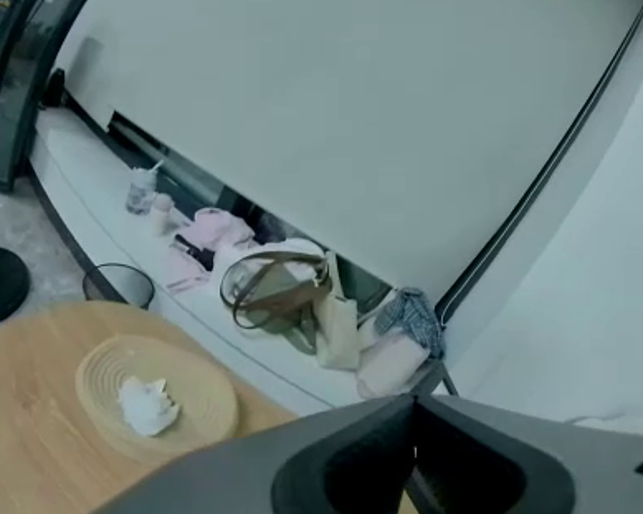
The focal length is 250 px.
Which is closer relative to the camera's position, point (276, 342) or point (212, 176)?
point (276, 342)

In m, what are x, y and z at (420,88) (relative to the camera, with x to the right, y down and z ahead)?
(0.273, -0.542, 0.667)

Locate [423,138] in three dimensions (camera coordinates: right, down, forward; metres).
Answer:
(0.297, -0.383, 0.700)

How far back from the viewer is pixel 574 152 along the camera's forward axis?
49.7 centimetres

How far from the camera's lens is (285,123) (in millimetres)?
809

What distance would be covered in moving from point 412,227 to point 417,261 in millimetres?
122

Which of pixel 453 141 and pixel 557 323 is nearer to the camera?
pixel 557 323

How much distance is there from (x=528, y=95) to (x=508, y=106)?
0.094 m

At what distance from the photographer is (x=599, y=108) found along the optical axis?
440 mm

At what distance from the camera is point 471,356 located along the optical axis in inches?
21.12

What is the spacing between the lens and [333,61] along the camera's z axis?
725 mm

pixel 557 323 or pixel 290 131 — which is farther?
pixel 290 131

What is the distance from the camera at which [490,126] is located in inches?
24.75

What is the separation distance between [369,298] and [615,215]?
0.910m

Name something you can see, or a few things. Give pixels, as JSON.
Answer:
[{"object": "wooden table", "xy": [9, 427]}]

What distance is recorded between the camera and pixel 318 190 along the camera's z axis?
0.830 meters

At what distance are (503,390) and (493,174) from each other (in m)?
0.698

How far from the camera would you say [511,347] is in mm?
502
